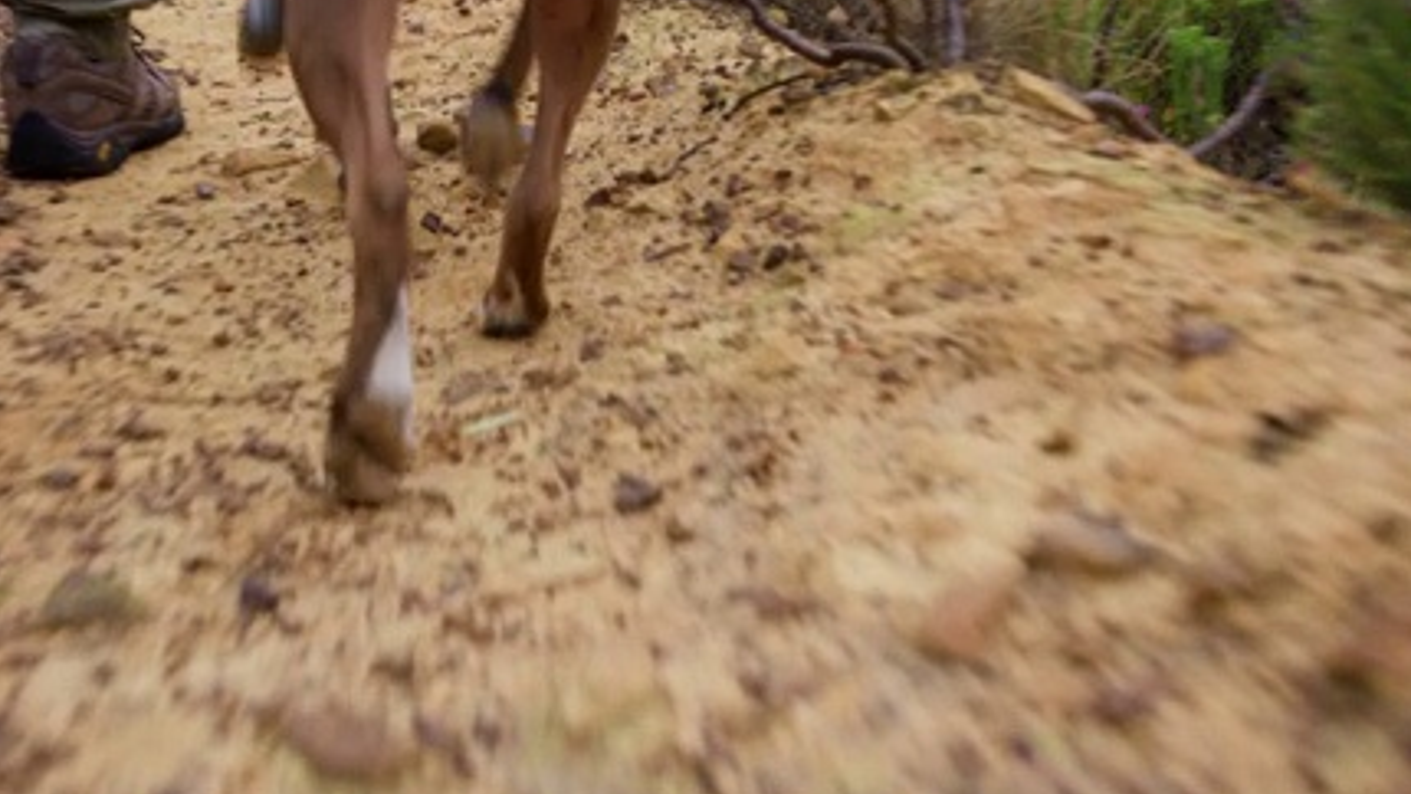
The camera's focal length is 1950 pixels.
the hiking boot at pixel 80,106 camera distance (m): 2.31
